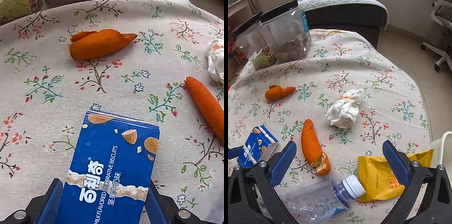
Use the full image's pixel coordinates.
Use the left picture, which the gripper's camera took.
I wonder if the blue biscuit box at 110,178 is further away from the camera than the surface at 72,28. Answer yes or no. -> No.
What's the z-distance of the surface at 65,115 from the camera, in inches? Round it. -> 5 inches.
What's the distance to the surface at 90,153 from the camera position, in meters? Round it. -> 0.11 meters.
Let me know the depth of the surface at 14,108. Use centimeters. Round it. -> 14 centimeters.
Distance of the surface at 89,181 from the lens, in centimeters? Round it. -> 10 centimeters.
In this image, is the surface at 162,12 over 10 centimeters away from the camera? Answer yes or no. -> Yes.
